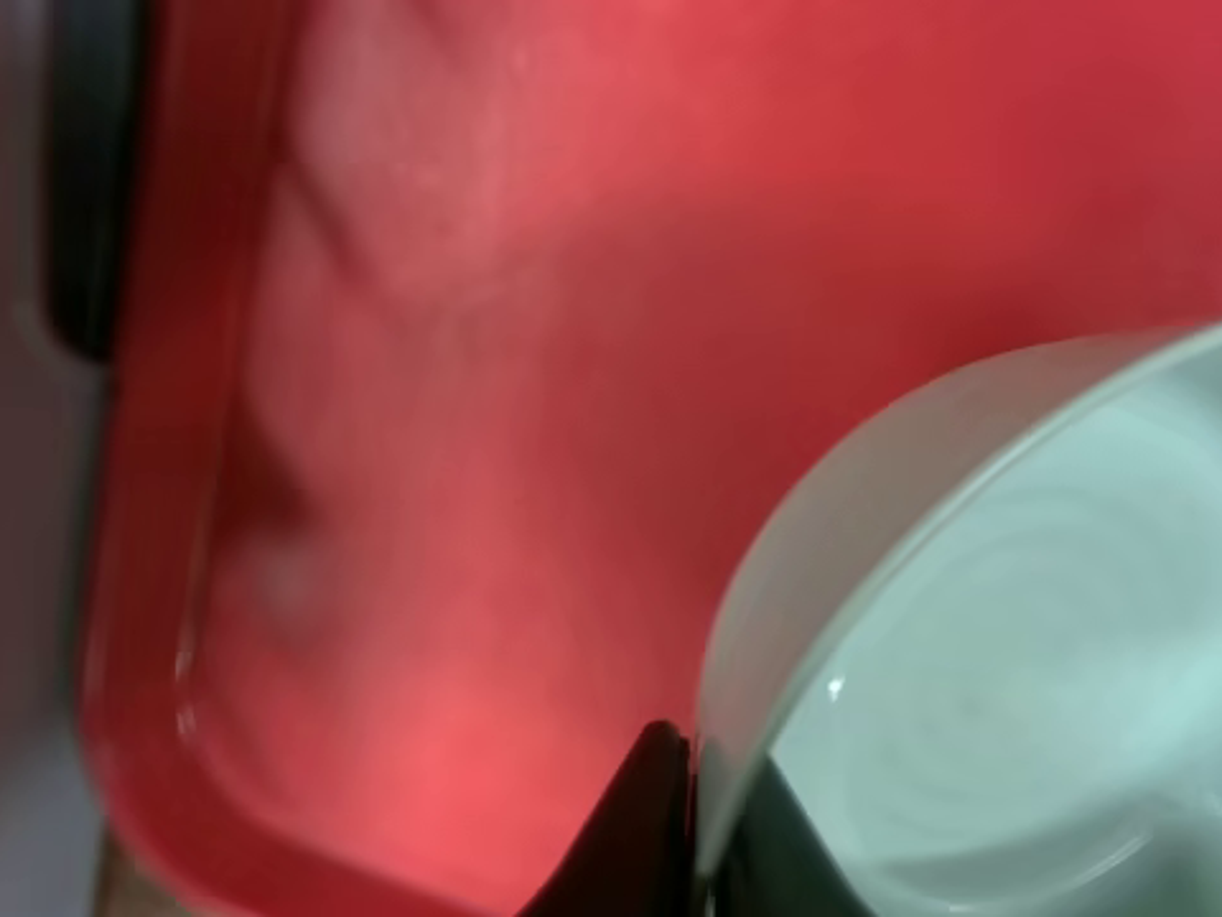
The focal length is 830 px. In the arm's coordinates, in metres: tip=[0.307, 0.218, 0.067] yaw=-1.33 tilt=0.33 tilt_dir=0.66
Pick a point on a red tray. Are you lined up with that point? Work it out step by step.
Red tray: pixel (566, 243)
Going straight down, the gripper lands at: (749, 581)
Gap right in the picture ~ -0.037 m
Gap up in the picture ~ 0.068 m
Picture right, in the arm's axes = (cos(yaw), sin(yaw)) = (cos(-1.33), sin(-1.33)) = (0.238, -0.971)
Picture up, in the arm's axes = (-sin(yaw), cos(yaw)) = (0.971, 0.238)
Move = gap right * picture right + gap up * picture up = -0.037 * (0.238, -0.971) + 0.068 * (0.971, 0.238) = (0.057, 0.052) m
New position = tip + move = (0.307, 0.218) + (0.057, 0.052) = (0.364, 0.270) m
Distance to move = sqrt(0.057**2 + 0.052**2) = 0.077 m
Lined up (within 0.02 m)? 0.077 >= 0.02, so no
